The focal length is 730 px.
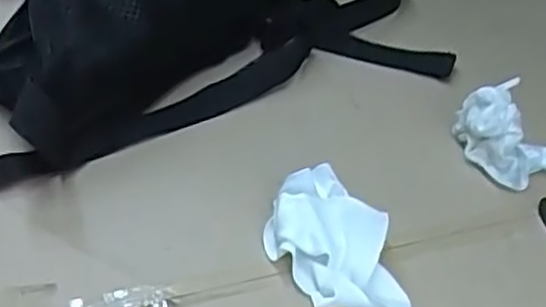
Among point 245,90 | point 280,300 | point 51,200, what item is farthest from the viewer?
point 245,90

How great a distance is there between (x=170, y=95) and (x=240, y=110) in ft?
0.151

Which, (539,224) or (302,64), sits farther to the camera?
(302,64)

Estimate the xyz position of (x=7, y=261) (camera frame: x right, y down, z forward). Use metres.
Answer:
(-0.129, 0.052, 0.345)

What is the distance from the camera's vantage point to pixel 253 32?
1.684 ft

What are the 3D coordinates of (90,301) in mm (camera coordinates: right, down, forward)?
(-84, 68, 330)

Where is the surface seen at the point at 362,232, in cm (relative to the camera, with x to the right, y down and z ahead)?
(4.3, 3.8, 34.9)

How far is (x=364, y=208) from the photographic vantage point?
1.180ft

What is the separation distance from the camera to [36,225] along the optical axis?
1.191 feet

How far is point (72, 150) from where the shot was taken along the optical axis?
0.407 meters

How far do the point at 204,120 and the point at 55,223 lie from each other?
0.122 meters

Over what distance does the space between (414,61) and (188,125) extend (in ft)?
0.551

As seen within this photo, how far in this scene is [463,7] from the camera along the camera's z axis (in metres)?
0.586

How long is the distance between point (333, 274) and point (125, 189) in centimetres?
13.0

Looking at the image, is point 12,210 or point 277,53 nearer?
point 12,210

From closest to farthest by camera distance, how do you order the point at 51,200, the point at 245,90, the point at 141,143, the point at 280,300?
the point at 280,300 < the point at 51,200 < the point at 141,143 < the point at 245,90

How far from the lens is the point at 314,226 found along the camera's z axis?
1.153 feet

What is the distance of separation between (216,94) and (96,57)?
89 mm

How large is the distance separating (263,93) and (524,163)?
0.164 m

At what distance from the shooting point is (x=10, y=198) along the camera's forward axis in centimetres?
37.8

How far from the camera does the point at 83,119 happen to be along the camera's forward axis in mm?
421

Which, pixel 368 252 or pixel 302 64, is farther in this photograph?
pixel 302 64

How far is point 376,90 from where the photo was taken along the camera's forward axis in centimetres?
48.3
